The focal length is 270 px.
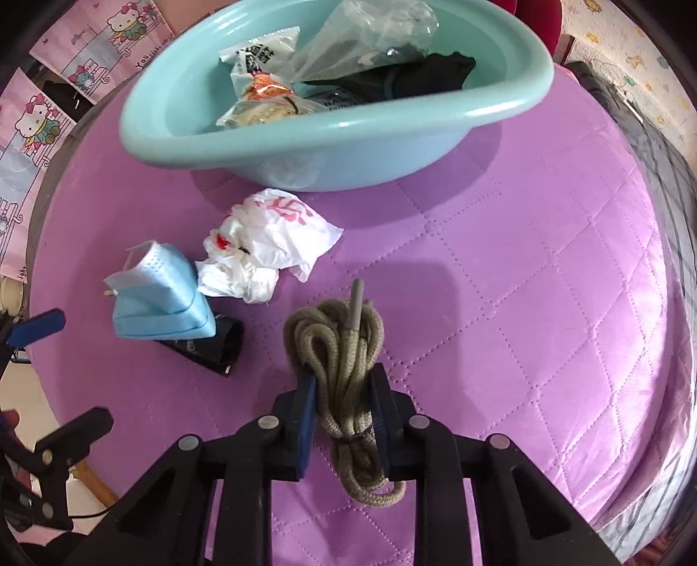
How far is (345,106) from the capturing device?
0.559 feet

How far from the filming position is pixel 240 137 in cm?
6.3

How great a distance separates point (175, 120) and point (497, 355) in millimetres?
247

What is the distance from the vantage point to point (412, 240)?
5.85 inches

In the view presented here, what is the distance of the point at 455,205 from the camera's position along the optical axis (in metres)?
0.148

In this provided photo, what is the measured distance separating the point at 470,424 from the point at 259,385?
0.123 metres

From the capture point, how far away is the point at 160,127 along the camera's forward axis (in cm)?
10.1

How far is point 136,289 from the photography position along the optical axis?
11.5cm

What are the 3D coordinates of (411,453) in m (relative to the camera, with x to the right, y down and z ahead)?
(0.020, 0.045, 0.069)

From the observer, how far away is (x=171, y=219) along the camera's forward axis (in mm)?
176

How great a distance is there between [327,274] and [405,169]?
75 millimetres

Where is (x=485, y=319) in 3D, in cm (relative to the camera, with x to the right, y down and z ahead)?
(7.9, 1.0, 13.4)

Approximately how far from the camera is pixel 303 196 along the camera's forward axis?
0.164 metres

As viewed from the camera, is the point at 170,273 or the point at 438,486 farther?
the point at 170,273

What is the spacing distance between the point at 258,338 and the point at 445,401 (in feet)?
0.368

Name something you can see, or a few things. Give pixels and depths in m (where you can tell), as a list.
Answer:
- coiled olive cord [343, 370]
- purple quilted mat [522, 304]: 0.132 m
- teal basin [304, 144]: 0.063 m

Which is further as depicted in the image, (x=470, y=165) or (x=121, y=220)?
(x=121, y=220)

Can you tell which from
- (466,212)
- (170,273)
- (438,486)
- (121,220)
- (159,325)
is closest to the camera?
(438,486)
